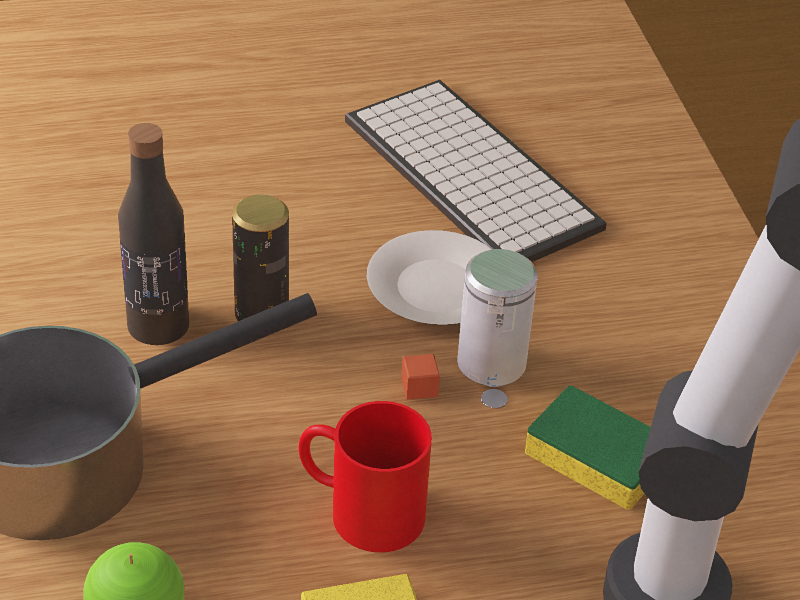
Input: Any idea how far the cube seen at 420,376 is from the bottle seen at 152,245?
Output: 0.27 m
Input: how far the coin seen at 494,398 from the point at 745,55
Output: 1.78 m
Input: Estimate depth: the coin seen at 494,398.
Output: 1.64 m
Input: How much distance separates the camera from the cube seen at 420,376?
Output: 1.62 m
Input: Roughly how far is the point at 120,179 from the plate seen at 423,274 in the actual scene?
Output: 0.35 m
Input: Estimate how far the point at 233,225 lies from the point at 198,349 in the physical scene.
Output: 0.15 m
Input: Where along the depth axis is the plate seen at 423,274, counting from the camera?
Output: 1.77 m
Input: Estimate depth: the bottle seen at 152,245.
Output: 1.60 m
